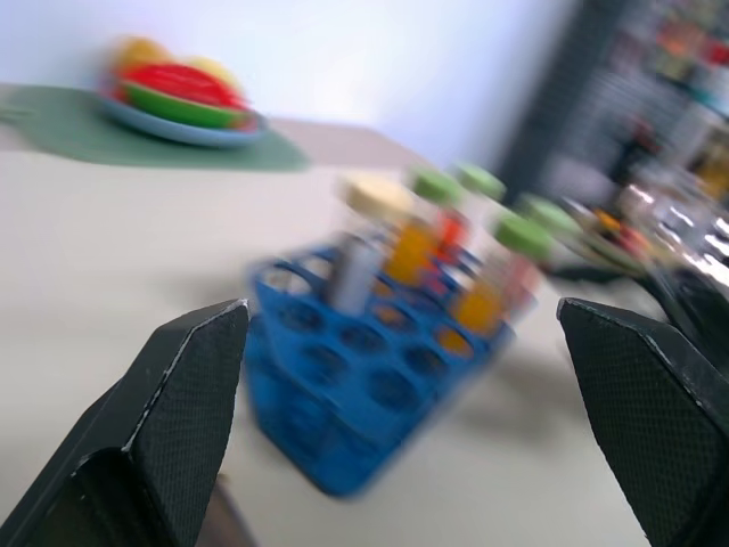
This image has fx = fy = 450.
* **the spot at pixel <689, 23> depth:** 1.124 metres
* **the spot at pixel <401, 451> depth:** 0.258 metres
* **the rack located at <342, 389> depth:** 0.220 metres
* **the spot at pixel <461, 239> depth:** 0.386 metres
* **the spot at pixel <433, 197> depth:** 0.302 metres
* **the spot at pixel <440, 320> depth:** 0.302 metres
